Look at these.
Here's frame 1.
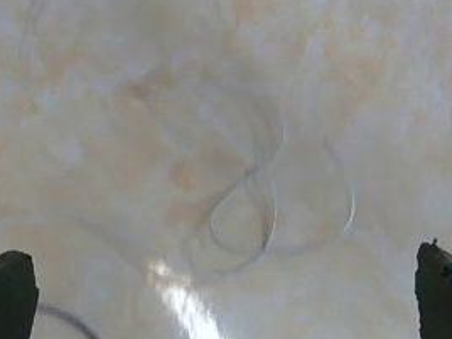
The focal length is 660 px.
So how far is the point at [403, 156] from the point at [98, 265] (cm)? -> As the crow flies, the point at [403, 156] to the point at [98, 265] is 18.6 centimeters.
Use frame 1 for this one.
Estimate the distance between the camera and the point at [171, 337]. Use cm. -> Along the camera's viewing axis, the point at [171, 337] is 29.2 centimeters out.
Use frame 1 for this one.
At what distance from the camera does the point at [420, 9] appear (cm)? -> The camera's distance to the point at [420, 9] comes out to 42.1 centimeters.
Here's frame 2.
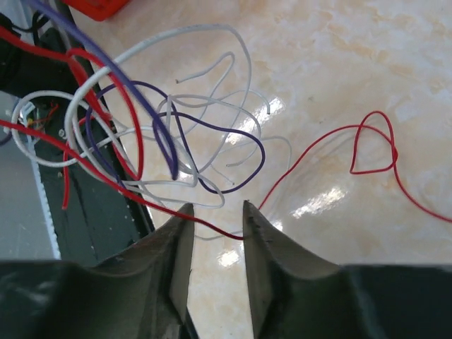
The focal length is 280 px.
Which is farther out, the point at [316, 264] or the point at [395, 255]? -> Measured from the camera, the farther of the point at [316, 264] and the point at [395, 255] is the point at [395, 255].
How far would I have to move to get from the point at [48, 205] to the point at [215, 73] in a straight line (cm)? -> The real-world distance between the point at [48, 205] and the point at [215, 73] is approximately 27.4 centimeters.
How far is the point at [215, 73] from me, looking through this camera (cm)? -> Measured from the camera, the point at [215, 73] is 28.8 centimeters away.
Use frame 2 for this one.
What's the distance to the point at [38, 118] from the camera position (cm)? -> The z-distance from the camera to the point at [38, 118] is 39.1 centimeters.
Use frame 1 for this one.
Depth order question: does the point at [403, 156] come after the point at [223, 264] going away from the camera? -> Yes.
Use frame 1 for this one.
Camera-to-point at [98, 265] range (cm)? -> Along the camera's viewing axis, the point at [98, 265] is 29.1 centimeters out.
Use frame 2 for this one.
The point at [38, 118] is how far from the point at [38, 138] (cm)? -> The actual distance between the point at [38, 138] and the point at [38, 118] is close to 3.0 centimeters.
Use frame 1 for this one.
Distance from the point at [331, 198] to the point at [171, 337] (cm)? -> The actual distance between the point at [171, 337] and the point at [331, 198] is close to 11.5 centimeters.
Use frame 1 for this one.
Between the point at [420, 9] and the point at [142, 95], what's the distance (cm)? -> The distance of the point at [420, 9] from the point at [142, 95] is about 20.0 centimeters.
